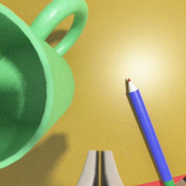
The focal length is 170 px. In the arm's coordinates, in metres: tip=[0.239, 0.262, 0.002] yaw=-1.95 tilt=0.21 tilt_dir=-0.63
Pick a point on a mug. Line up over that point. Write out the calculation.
Mug: pixel (27, 77)
Spot straight below the gripper: (95, 124)
Offset right in the picture ≈ -0.068 m
Offset up in the picture ≈ 0.050 m
Picture right, in the arm's axes = (cos(yaw), sin(yaw)) = (cos(-1.95), sin(-1.95)) = (-0.370, -0.929)
Picture up, in the arm's axes = (-sin(yaw), cos(yaw)) = (0.929, -0.370)
Move = offset right * picture right + offset up * picture up = -0.068 * (-0.370, -0.929) + 0.050 * (0.929, -0.370) = (0.072, 0.045) m
Goal = tip + move = (0.239, 0.262) + (0.072, 0.045) = (0.311, 0.307) m
Length of the move = sqrt(0.072^2 + 0.045^2) = 0.085 m
Lined up before the move (within 0.02 m)? 0.085 >= 0.02, so no
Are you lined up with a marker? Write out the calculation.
Marker: pixel (150, 136)
Spot straight below the gripper: (95, 124)
Offset right in the picture ≈ 0.058 m
Offset up in the picture ≈ -0.010 m
Picture right, in the arm's axes = (cos(yaw), sin(yaw)) = (cos(-1.95), sin(-1.95)) = (-0.370, -0.929)
Picture up, in the arm's axes = (-sin(yaw), cos(yaw)) = (0.929, -0.370)
Move = offset right * picture right + offset up * picture up = 0.058 * (-0.370, -0.929) + (-0.010) * (0.929, -0.370) = (-0.031, -0.050) m
Goal = tip + move = (0.239, 0.262) + (-0.031, -0.050) = (0.208, 0.212) m
Length of the move = sqrt((-0.031)^2 + (-0.050)^2) = 0.059 m
Lined up (within 0.02 m)? 0.059 >= 0.02, so no
